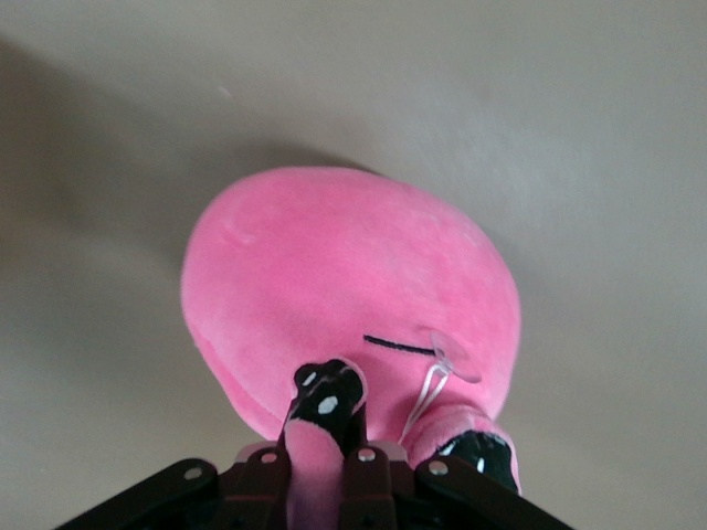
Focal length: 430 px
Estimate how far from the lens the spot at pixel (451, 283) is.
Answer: Around 20.3 cm.
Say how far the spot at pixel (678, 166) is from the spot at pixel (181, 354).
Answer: Around 39.7 cm.
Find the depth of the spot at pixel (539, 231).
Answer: Around 31.2 cm.
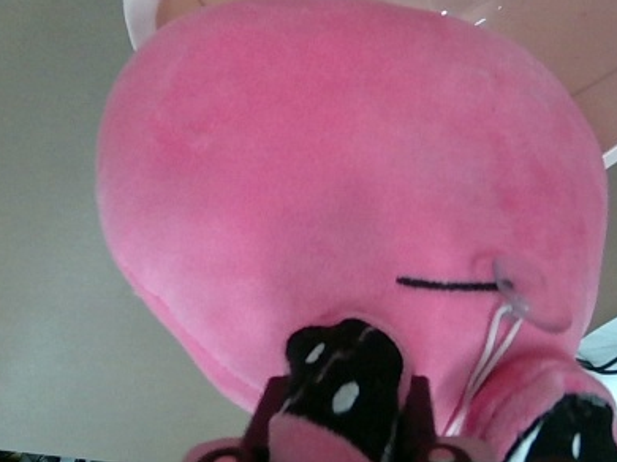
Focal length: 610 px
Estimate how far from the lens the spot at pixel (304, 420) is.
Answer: Around 13.1 cm.
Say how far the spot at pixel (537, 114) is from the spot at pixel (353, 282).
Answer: Around 8.2 cm.
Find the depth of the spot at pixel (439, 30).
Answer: Around 19.1 cm.
